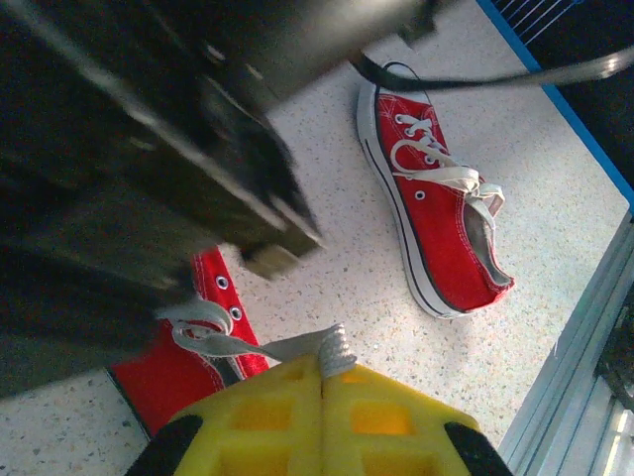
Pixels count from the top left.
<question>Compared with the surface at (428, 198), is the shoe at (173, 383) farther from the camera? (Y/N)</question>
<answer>N.</answer>
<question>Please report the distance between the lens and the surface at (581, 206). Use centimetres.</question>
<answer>The surface at (581, 206) sits about 53.4 centimetres away.</answer>
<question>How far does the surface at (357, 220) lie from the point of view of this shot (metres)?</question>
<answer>I'd say 0.332 metres.</answer>
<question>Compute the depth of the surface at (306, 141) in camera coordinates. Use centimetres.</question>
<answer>I'd say 34.0 centimetres.</answer>
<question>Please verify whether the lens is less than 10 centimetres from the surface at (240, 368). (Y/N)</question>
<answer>N.</answer>
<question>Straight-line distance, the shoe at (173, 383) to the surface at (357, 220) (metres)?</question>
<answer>About 0.199 metres apart.</answer>
